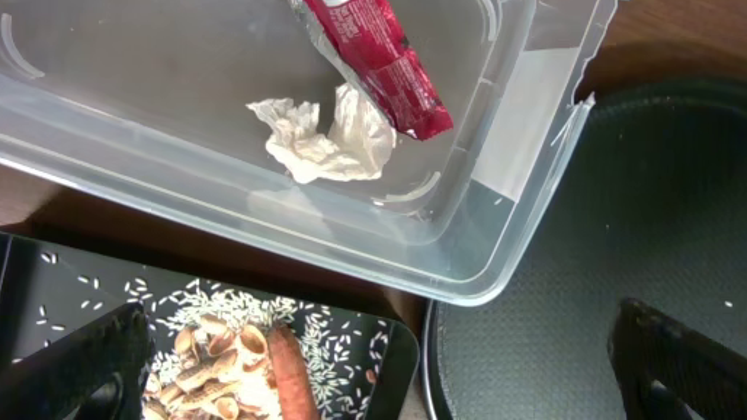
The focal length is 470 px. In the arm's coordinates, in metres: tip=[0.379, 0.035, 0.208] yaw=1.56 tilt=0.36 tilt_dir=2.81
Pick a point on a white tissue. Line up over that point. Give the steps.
White tissue: at (343, 157)
Where the gripper would land: (346, 181)
Error right in the image: about -0.002 m
Error up in the image: about 0.014 m
Image right, in the arm's axes = (cos(yaw), sin(yaw)) = (cos(1.56), sin(1.56)) = (0.011, 1.000)
Image up, in the arm's axes = (-sin(yaw), cos(yaw)) = (-1.000, 0.011)
Move = error right * image right + error up * image up = -0.002 * (0.011, 1.000) + 0.014 * (-1.000, 0.011) = (-0.014, -0.002) m
New position = tip + move = (0.379, 0.035) + (-0.014, -0.002) = (0.365, 0.033) m
Length of the move = sqrt((-0.014)^2 + (-0.002)^2) = 0.014 m
Lined up before moving (within 0.02 m)? 0.014 < 0.02, so yes
